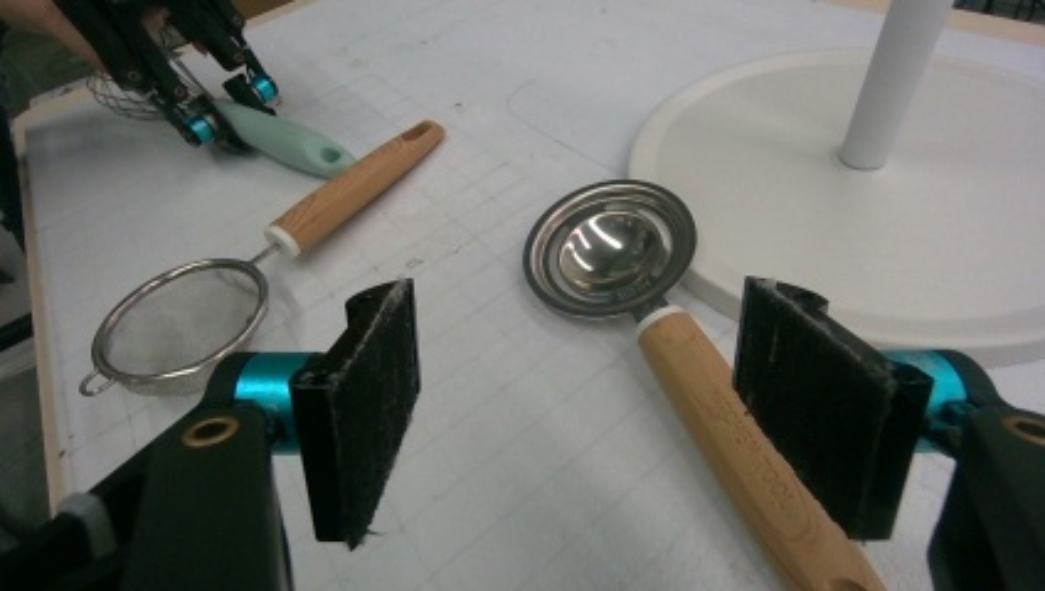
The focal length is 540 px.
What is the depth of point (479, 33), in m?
0.42
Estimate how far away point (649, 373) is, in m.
0.20
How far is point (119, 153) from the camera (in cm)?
38.6
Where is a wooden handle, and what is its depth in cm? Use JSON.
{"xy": [314, 217], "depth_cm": 25.8}
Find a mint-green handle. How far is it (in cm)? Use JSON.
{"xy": [301, 148], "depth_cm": 30.9}
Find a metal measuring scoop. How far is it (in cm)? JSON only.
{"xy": [612, 242], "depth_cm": 22.9}
